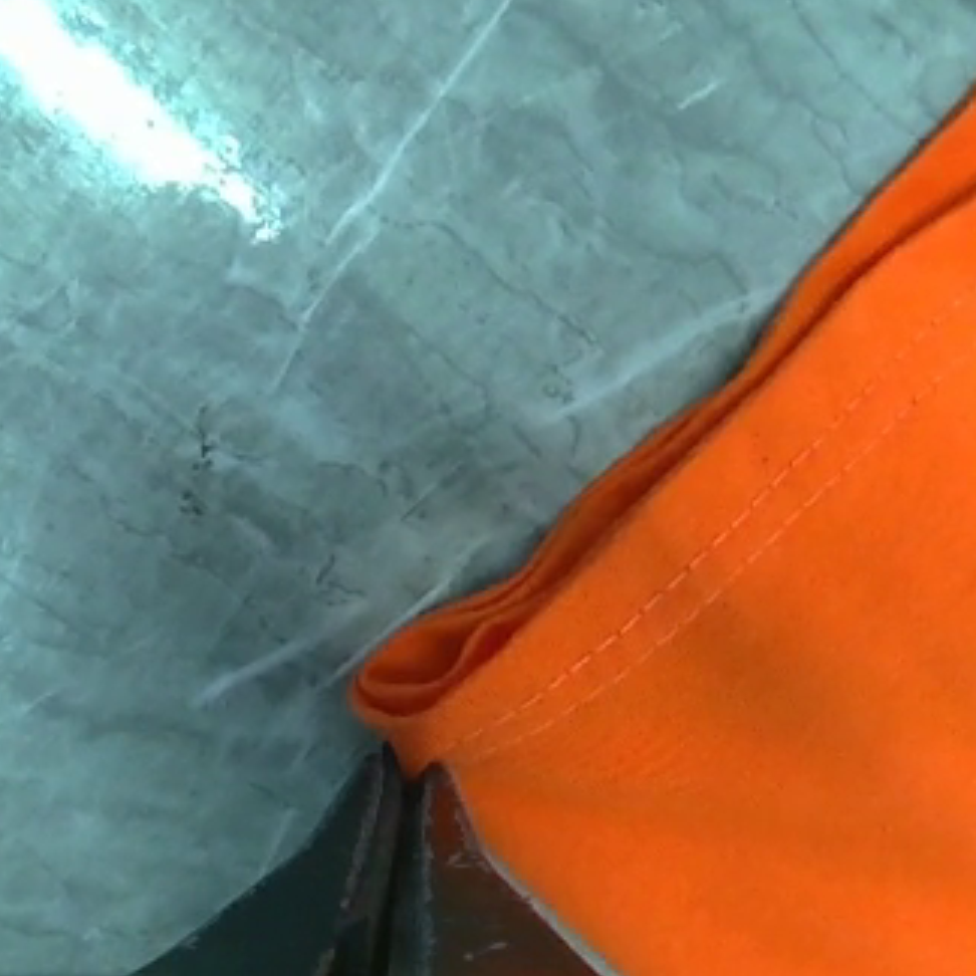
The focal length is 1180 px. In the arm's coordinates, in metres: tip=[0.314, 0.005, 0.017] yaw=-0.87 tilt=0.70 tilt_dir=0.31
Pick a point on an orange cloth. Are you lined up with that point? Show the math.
Orange cloth: pixel (965, 676)
Spot straight below the gripper: (398, 771)
Error right in the picture ≈ 0.082 m
Error up in the picture ≈ 0.009 m
Picture right, in the arm's axes = (cos(yaw), sin(yaw)) = (cos(-0.87), sin(-0.87)) = (0.645, -0.764)
Picture up, in the arm's axes = (-sin(yaw), cos(yaw)) = (0.764, 0.645)
Move = error right × picture right + error up × picture up = 0.082 × (0.645, -0.764) + 0.009 × (0.764, 0.645) = (0.060, -0.057) m
New position = tip + move = (0.314, 0.005) + (0.060, -0.057) = (0.374, -0.052) m
Distance to move = √(0.060² + (-0.057)²) = 0.083 m
Lined up (within 0.02 m)? 0.083 ≥ 0.02, so no
